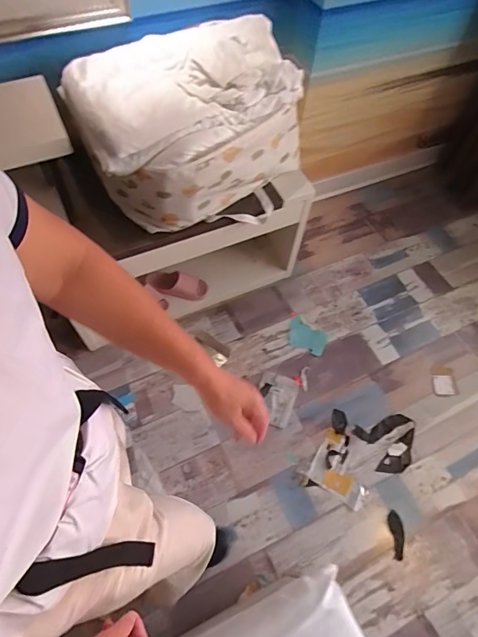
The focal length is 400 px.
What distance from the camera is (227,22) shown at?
3.855ft

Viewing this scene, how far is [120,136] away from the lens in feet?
3.295

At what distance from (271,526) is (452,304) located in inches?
46.52

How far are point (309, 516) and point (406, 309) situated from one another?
3.075 ft

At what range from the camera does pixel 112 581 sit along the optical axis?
534 millimetres

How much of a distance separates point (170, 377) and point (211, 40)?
1.082 m

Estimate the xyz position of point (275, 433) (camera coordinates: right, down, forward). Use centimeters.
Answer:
(12.9, 40.7, 140.4)

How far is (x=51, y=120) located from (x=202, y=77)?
1.424 ft

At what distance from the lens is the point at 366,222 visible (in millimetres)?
1945

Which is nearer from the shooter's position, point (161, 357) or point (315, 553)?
point (161, 357)

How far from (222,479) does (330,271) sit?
0.990 m

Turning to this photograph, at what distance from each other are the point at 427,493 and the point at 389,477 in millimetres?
132

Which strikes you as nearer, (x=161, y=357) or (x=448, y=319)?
(x=161, y=357)

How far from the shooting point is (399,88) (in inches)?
64.04

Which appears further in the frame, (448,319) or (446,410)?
(448,319)

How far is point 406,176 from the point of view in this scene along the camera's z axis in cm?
202.9

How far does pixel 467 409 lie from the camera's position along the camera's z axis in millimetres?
1459

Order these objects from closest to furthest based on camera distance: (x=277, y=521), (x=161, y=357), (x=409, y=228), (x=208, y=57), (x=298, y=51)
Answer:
(x=161, y=357), (x=208, y=57), (x=277, y=521), (x=298, y=51), (x=409, y=228)

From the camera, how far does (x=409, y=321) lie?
5.496 ft

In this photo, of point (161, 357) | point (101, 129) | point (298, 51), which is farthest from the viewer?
point (298, 51)

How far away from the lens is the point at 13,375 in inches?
10.63

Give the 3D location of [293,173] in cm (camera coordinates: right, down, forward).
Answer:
(17.4, -46.5, 127.7)

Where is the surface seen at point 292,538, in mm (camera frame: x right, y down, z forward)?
(166, 683, 1235)
